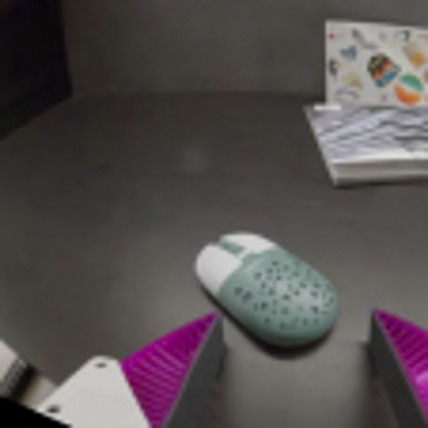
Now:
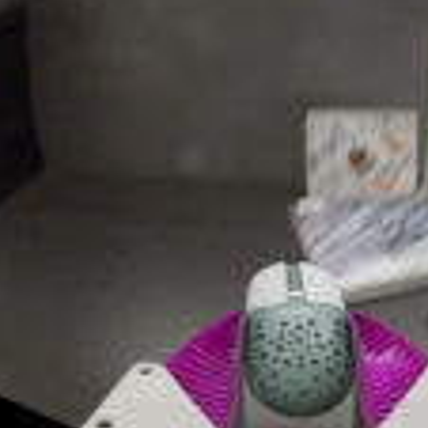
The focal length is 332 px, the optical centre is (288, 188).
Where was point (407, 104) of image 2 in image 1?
[427, 23]
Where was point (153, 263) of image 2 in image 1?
[158, 149]
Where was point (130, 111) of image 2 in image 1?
[156, 30]
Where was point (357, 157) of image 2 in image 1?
[377, 66]
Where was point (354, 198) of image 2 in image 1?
[374, 105]
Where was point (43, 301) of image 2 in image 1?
[43, 184]
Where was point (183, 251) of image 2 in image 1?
[190, 140]
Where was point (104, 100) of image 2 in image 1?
[131, 21]
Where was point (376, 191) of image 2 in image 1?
[398, 102]
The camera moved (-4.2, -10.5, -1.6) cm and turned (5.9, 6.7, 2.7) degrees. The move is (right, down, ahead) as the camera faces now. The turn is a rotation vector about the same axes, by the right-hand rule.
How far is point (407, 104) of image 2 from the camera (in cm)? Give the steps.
In image 1: (427, 23)
Lens distortion: too large to triangulate
Depth ≈ 58.2 cm
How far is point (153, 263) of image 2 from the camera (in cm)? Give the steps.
In image 1: (158, 149)
Lens distortion: too large to triangulate
Depth ≈ 42.8 cm
